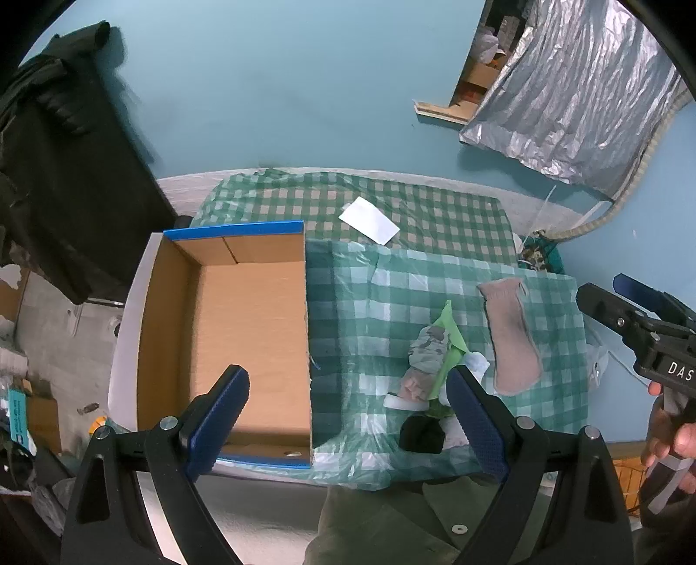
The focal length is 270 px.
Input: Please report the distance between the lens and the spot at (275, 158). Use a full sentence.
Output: The z-distance from the camera to the spot at (275, 158) is 33.5 in.
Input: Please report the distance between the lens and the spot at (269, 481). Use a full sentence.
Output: The z-distance from the camera to the spot at (269, 481) is 31.3 in.
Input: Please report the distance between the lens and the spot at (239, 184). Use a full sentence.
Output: The z-distance from the camera to the spot at (239, 184) is 34.8 in.
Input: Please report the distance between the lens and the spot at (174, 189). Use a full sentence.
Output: The z-distance from the camera to the spot at (174, 189) is 36.6 in.
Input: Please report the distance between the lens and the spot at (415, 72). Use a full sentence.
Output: The z-distance from the camera to the spot at (415, 72) is 20.9 in.
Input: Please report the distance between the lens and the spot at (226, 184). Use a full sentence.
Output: The z-distance from the camera to the spot at (226, 184) is 34.8 in.
